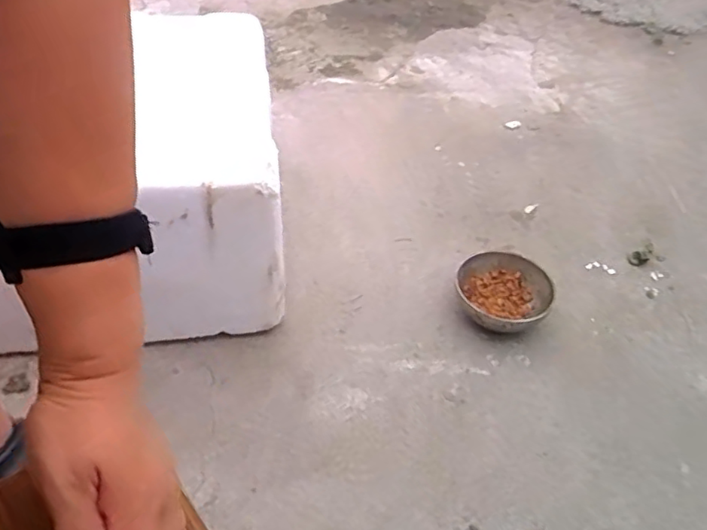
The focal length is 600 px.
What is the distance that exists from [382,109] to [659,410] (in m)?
0.771

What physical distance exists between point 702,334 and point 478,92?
0.694m

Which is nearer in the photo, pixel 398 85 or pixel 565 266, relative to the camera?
pixel 565 266

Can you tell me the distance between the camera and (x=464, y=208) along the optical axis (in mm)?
1035

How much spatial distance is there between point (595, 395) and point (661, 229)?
0.360 metres

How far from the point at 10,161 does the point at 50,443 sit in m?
0.134

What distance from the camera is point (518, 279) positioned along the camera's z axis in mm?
855

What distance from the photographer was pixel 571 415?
0.744m

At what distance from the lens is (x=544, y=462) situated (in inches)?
27.64

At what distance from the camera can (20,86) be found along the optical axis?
25.3 cm

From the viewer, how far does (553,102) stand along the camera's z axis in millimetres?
1285

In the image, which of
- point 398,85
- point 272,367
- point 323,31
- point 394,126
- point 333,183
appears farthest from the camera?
point 323,31

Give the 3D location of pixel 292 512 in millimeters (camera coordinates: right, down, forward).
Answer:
(-66, 268, 652)

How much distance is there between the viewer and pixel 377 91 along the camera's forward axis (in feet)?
4.233

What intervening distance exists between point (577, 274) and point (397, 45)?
0.819 metres

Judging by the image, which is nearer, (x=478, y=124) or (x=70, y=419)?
(x=70, y=419)

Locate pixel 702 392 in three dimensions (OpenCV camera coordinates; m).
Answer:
(0.446, 0.163, 0.769)

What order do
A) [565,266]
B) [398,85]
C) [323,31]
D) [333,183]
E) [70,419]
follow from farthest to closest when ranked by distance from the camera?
[323,31], [398,85], [333,183], [565,266], [70,419]

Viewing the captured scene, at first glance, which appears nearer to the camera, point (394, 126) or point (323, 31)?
point (394, 126)

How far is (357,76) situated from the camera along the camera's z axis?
135.3 centimetres

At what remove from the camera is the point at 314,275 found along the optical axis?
89.9 centimetres

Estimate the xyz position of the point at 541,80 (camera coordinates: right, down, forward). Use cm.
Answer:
(42.7, -41.8, 136.8)

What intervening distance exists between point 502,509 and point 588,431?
0.153 meters
